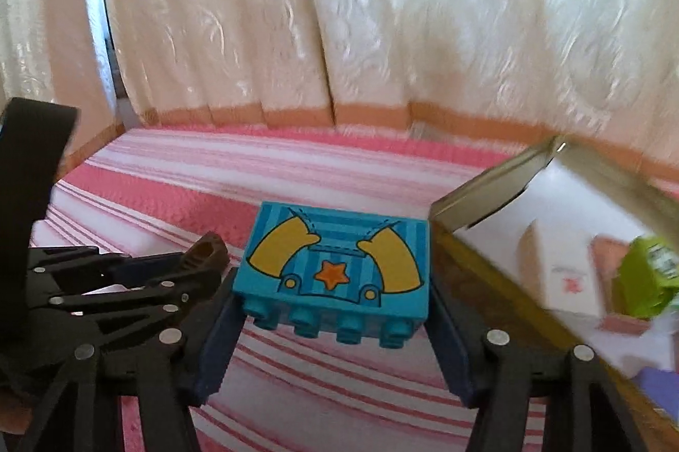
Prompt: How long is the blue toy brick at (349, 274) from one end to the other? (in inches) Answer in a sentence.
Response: The estimate for the length of the blue toy brick at (349, 274) is 2.4 inches.

